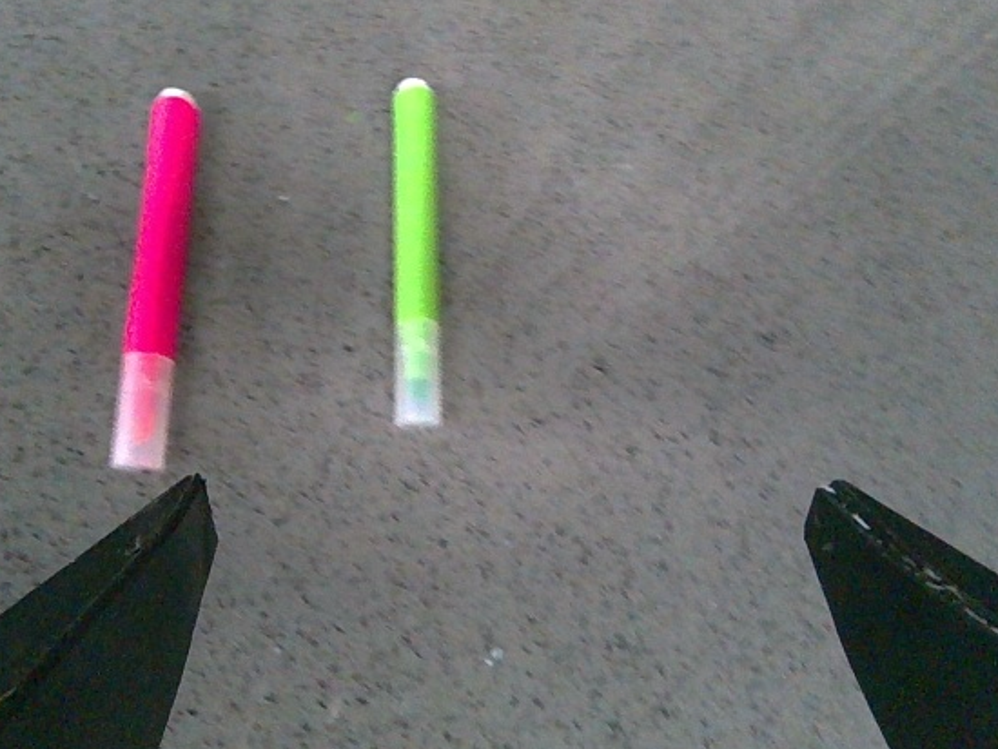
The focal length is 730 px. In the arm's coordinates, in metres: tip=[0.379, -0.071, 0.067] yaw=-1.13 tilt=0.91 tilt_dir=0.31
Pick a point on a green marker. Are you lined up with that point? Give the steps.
Green marker: at (412, 104)
Spot straight below the gripper: (386, 566)
Gap right in the picture ≈ 0.001 m
Gap up in the picture ≈ 0.164 m
Picture right, in the arm's axes = (cos(yaw), sin(yaw)) = (cos(-1.13), sin(-1.13)) = (0.427, -0.904)
Picture up, in the arm's axes = (-sin(yaw), cos(yaw)) = (0.904, 0.427)
Move = gap right * picture right + gap up * picture up = 0.001 * (0.427, -0.904) + 0.164 * (0.904, 0.427) = (0.149, 0.069) m
New position = tip + move = (0.379, -0.071) + (0.149, 0.069) = (0.528, -0.002) m
Length of the move = sqrt(0.149^2 + 0.069^2) = 0.164 m
Lined up (within 0.02 m)? 0.164 >= 0.02, so no
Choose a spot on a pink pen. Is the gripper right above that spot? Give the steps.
Pink pen: at (175, 116)
Spot straight below the gripper: (386, 566)
Gap right in the picture ≈ -0.082 m
Gap up in the picture ≈ 0.144 m
Picture right, in the arm's axes = (cos(yaw), sin(yaw)) = (cos(-1.13), sin(-1.13)) = (0.427, -0.904)
Picture up, in the arm's axes = (-sin(yaw), cos(yaw)) = (0.904, 0.427)
Move = gap right * picture right + gap up * picture up = -0.082 * (0.427, -0.904) + 0.144 * (0.904, 0.427) = (0.095, 0.136) m
New position = tip + move = (0.379, -0.071) + (0.095, 0.136) = (0.474, 0.065) m
Length of the move = sqrt(0.095^2 + 0.136^2) = 0.166 m
Lined up (within 0.02 m)? 0.166 >= 0.02, so no
